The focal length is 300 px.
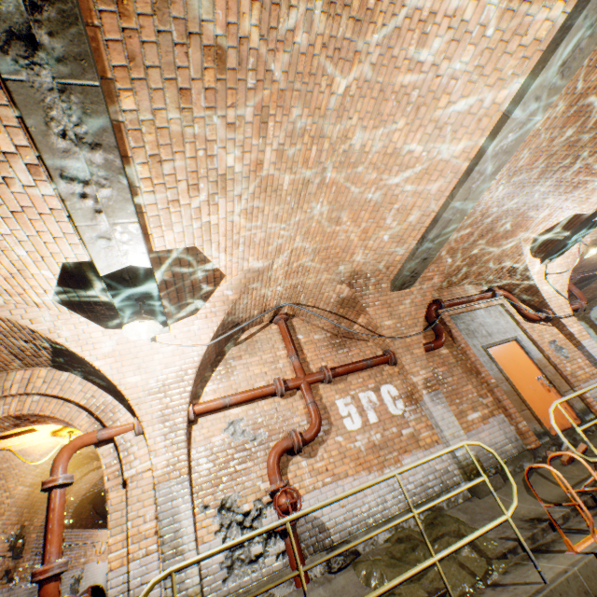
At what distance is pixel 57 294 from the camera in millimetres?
3953

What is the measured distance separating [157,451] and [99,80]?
15.4 feet

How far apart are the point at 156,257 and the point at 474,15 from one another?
14.3 ft

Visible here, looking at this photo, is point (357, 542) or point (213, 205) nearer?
point (357, 542)

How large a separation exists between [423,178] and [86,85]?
411 centimetres

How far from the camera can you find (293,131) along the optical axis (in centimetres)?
345

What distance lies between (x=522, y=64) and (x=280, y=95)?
2819mm

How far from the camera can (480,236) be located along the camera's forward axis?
6.77m

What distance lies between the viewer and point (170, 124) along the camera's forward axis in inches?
109

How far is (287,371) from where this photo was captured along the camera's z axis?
6090mm

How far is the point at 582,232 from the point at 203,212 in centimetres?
900

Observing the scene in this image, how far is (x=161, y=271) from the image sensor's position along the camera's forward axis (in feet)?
13.3

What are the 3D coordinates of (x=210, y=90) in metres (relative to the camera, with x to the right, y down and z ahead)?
(-0.81, -1.91, 2.74)

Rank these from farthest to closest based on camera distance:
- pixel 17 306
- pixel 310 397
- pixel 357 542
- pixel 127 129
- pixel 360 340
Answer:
pixel 360 340 → pixel 310 397 → pixel 17 306 → pixel 357 542 → pixel 127 129

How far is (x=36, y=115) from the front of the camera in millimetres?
2217

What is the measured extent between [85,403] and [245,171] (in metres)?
4.58

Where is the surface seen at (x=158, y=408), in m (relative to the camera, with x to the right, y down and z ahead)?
(-2.29, 1.79, 4.88)

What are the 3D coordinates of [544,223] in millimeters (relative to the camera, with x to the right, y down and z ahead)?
(5844, -1786, 7098)

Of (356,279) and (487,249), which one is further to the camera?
(487,249)

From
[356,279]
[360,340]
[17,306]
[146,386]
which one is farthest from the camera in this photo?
[360,340]

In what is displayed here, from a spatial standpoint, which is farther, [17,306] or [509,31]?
[17,306]

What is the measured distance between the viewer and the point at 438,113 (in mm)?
3725

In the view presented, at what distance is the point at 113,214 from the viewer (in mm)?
3016
